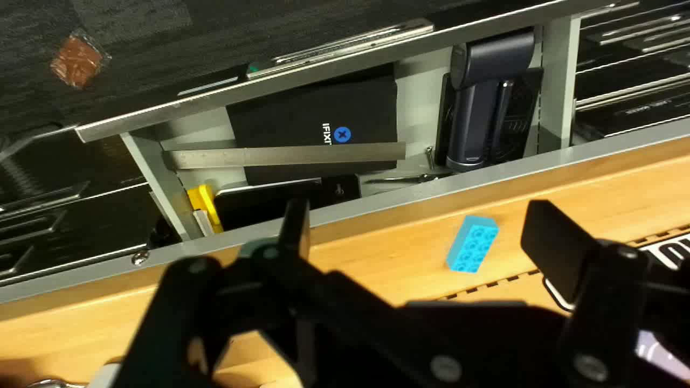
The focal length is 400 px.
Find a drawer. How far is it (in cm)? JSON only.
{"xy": [205, 105], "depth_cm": 44.9}
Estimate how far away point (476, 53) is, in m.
0.451
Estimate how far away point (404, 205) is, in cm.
48.3
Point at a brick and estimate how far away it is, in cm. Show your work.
Location: (471, 245)
Edges: (458, 272), (485, 217)
Size in pixels = sqrt((485 - 458)^2 + (272 - 217)^2) = 61 px
Actual size: about 7.3 cm
Distance = focal length * actual size / size in pixels = 400 * 7.3 / 61 = 47.9 cm
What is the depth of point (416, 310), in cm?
9.1
